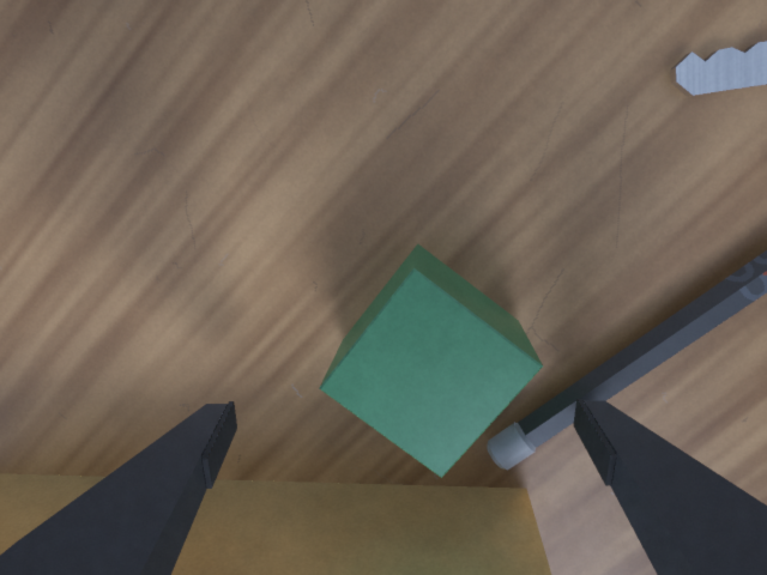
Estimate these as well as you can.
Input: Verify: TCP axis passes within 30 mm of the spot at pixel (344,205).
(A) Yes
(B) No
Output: (B) No
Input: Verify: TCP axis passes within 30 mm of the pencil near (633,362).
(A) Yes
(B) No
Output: (B) No
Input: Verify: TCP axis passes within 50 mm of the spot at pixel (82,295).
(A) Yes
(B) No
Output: (B) No
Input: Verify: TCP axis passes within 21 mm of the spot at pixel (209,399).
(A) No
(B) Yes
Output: (A) No
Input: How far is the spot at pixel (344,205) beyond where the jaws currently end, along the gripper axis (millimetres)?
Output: 21 mm
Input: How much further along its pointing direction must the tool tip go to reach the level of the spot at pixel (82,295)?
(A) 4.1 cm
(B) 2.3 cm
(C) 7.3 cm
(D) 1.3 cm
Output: (B) 2.3 cm
